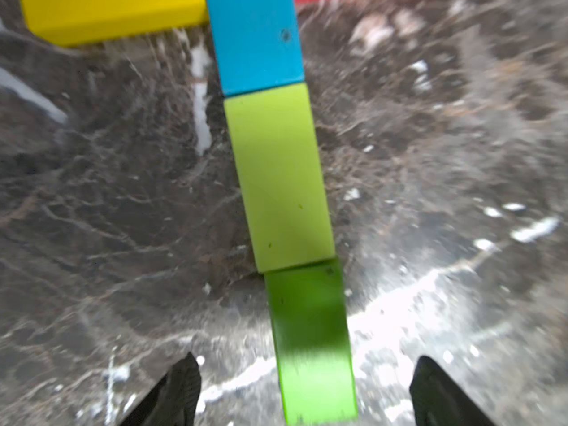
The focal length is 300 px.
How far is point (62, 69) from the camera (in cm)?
11.6
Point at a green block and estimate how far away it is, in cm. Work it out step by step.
Pixel: (269, 116)
Opposite edges: (240, 186), (321, 170)
Size in pixels = sqrt((321 - 240)^2 + (186 - 170)^2) = 83 px
True size: about 2.9 cm
Depth = focal length * true size / size in pixels = 300 * 2.9 / 83 = 10.5 cm
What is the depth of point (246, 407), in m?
0.14
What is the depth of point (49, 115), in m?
0.12
